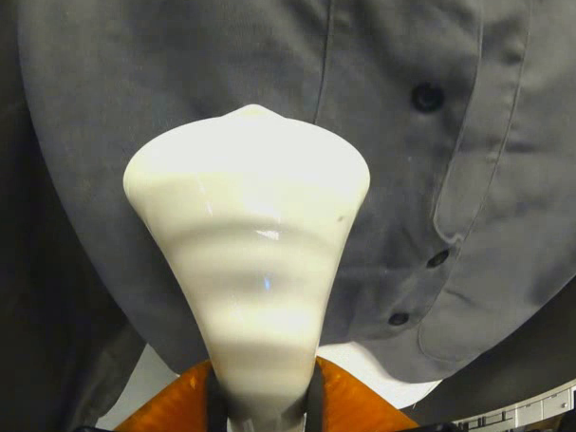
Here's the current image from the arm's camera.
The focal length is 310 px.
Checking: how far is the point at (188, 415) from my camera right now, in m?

Depth: 0.082 metres.

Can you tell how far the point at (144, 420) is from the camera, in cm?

Roughly 7.4 centimetres from the viewpoint.

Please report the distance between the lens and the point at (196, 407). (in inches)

About 3.5 inches.

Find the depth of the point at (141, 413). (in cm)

The point at (141, 413) sits about 7.8 centimetres away.

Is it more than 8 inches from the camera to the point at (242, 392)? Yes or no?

no

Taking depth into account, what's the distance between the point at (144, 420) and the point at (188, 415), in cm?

1.7 centimetres or so.

